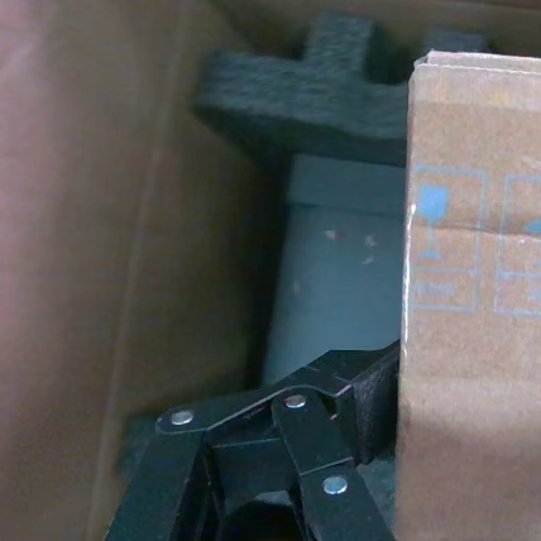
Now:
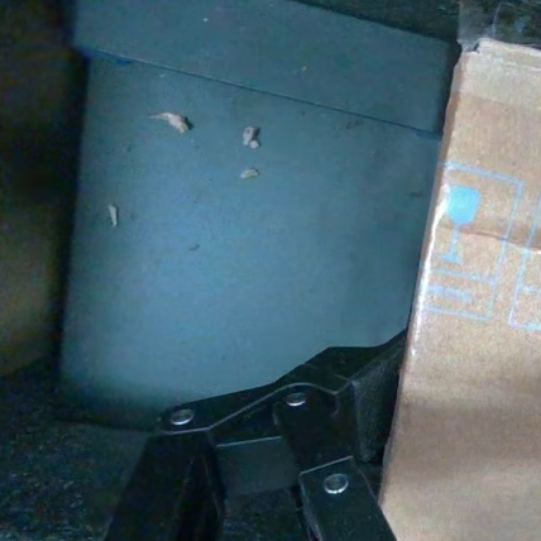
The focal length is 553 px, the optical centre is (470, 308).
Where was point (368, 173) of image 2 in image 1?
hidden
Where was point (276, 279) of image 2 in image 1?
[376, 321]
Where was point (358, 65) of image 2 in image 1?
hidden
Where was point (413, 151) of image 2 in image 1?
hidden
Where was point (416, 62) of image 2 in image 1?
hidden
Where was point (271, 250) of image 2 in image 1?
[373, 303]
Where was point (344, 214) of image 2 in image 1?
hidden
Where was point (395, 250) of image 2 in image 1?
hidden
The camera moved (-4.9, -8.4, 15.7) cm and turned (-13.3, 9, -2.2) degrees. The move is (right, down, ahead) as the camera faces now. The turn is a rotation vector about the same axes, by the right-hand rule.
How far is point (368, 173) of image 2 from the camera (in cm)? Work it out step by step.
In image 1: hidden, so can't triangulate
Depth by eye ≈ 27.1 cm
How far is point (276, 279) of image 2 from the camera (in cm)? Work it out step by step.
In image 1: (376, 321)
Lens distortion: small
Without the rotation = (376, 321) rotated by (13.3, -9, 2.2) degrees = (282, 183)
Disparity in y = 183 − 279 = -96 px
Pixels from centre = 183 − 308 = -125 px
Depth = (focal length × move down − pixels from centre × move ahead) / disparity = (553 × (-8.4) − (-125) × 15.7) / (-96) = (-4645.2 − (-1962.5)) / (-96) = -2682.7 / (-96) = 27.9 cm
